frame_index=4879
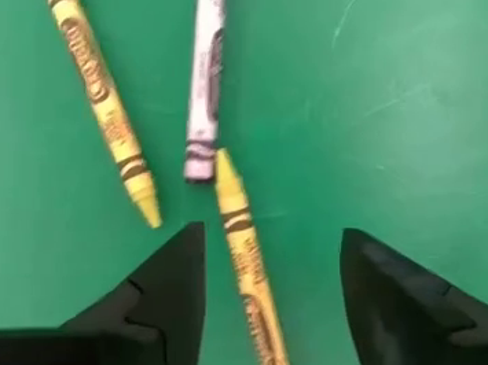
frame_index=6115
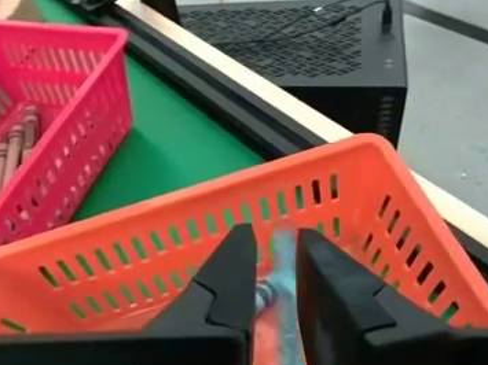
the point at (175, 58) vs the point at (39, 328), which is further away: Comparing the point at (39, 328) and the point at (175, 58), the more distant object is the point at (175, 58).
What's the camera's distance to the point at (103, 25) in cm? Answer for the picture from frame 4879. The depth of the point at (103, 25) is 14.6 cm.
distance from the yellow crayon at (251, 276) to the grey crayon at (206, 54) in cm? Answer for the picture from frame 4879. The distance of the yellow crayon at (251, 276) from the grey crayon at (206, 54) is about 6.8 cm.
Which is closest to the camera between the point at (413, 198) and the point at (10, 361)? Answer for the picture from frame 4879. Out of the point at (413, 198) and the point at (10, 361), closest to the camera is the point at (10, 361).
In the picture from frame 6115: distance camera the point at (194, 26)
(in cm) The photo places the point at (194, 26) at a depth of 79.9 cm.
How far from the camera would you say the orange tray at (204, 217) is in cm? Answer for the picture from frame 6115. Looking through the camera, the orange tray at (204, 217) is about 16.8 cm away.
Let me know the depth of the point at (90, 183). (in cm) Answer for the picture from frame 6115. From where the picture was taken, the point at (90, 183) is about 23.2 cm away.
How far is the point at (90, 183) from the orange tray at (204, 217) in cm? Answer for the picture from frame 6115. A straight line from the point at (90, 183) to the orange tray at (204, 217) would be 9.3 cm long.
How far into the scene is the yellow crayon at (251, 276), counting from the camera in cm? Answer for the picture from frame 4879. The distance from the camera to the yellow crayon at (251, 276) is 13.4 cm.
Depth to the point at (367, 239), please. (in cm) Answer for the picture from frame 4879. Seen from the camera, the point at (367, 239) lies at a depth of 9.7 cm.
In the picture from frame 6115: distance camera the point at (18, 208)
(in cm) The camera is separated from the point at (18, 208) by 18.0 cm.
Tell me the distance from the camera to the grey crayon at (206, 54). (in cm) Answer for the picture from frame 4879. Relative to the camera, the grey crayon at (206, 54) sits at a depth of 13.5 cm.
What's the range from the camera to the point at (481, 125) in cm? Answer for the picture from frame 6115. The distance from the camera to the point at (481, 125) is 126.4 cm.
